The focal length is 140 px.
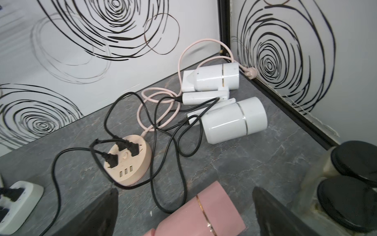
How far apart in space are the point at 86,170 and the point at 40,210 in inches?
4.79

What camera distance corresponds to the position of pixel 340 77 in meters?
0.241

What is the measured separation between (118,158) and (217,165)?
0.224m

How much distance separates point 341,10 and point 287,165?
0.236m

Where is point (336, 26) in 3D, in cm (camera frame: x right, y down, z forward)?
(23.0, -13.3, 21.7)

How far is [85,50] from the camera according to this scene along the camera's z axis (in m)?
0.424

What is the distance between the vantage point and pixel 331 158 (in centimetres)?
16.2

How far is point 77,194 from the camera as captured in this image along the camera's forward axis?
1.080ft

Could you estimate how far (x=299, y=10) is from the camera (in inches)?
10.18

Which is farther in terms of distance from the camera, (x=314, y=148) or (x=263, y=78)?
(x=263, y=78)

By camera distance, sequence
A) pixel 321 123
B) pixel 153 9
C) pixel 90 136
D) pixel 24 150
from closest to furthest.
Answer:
pixel 321 123
pixel 153 9
pixel 90 136
pixel 24 150

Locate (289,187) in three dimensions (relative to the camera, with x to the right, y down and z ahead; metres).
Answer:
(0.167, 0.108, 0.234)

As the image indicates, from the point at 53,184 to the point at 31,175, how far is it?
0.118 m

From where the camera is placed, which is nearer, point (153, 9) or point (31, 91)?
point (153, 9)

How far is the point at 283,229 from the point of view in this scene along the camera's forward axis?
0.068 meters

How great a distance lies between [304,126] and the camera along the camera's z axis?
0.306 m

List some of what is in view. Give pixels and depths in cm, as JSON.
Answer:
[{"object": "pink dryer", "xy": [202, 215], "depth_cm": 18.7}]

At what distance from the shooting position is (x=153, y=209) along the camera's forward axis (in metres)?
0.268
